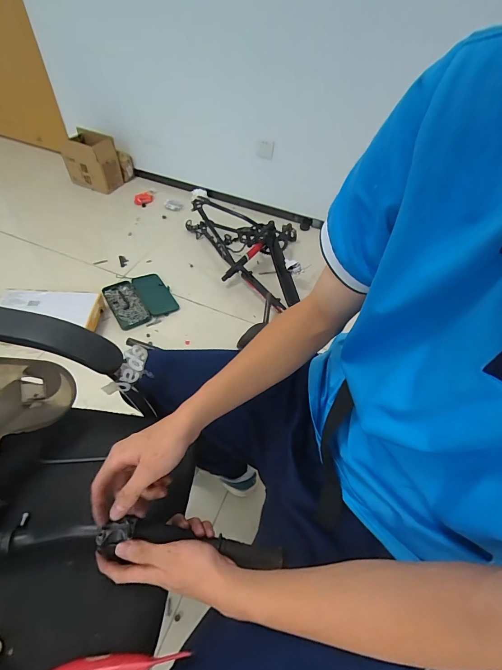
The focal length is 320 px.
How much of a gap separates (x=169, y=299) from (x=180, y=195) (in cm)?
76.9

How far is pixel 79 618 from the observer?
0.370 metres

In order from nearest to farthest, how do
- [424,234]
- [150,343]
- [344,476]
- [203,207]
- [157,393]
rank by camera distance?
1. [424,234]
2. [344,476]
3. [157,393]
4. [150,343]
5. [203,207]

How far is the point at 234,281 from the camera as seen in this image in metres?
1.432

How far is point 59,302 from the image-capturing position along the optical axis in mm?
1181

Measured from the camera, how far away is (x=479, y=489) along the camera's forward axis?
28.1 centimetres

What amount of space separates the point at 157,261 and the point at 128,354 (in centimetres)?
110.4

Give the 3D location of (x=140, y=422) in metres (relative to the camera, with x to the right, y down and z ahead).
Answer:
(-0.188, 0.148, 0.542)

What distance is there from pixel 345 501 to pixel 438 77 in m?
0.436

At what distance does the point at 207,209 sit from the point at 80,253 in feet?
1.954

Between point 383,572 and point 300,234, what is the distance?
1.612 meters

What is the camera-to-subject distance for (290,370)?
43.7 centimetres

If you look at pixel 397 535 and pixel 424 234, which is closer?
pixel 424 234

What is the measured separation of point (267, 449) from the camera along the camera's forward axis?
1.633 ft

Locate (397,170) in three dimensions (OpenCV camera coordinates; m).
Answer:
(0.113, -0.127, 0.246)

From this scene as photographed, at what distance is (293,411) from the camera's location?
19.57 inches

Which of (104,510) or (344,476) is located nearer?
(104,510)

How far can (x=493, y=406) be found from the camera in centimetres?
24.4

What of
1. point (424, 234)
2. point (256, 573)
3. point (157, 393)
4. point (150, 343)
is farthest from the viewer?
point (150, 343)

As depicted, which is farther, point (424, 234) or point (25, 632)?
point (25, 632)

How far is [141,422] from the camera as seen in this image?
54.2 centimetres

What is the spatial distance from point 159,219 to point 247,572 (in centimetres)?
166.1

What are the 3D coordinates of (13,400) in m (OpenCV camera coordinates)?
(-0.328, 0.090, 0.441)
